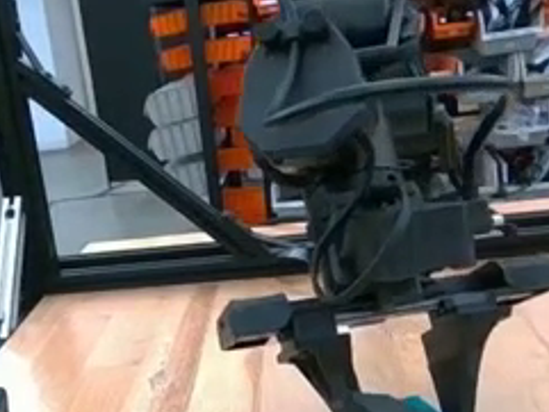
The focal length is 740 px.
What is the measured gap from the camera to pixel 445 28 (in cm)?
222.7

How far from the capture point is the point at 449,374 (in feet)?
1.416

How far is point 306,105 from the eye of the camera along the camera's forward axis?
372 mm

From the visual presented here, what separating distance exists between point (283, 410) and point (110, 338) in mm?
198

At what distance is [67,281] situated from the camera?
73.1cm

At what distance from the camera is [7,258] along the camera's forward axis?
66.8cm

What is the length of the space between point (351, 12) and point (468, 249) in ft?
0.474

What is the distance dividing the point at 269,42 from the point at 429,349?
7.58 inches

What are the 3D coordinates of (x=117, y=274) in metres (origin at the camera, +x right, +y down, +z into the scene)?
(-0.158, 0.068, 0.727)

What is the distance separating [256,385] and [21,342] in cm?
23.0

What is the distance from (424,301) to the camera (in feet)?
1.413

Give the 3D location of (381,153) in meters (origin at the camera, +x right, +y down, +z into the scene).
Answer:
(0.051, -0.025, 0.400)

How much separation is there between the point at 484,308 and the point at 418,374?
100 millimetres

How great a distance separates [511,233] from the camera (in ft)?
2.349

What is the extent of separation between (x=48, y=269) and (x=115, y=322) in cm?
13.0

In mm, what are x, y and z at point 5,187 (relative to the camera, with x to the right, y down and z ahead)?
(-262, -20, 691)

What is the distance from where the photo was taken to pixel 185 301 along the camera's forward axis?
2.211 ft

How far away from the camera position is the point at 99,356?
569 millimetres
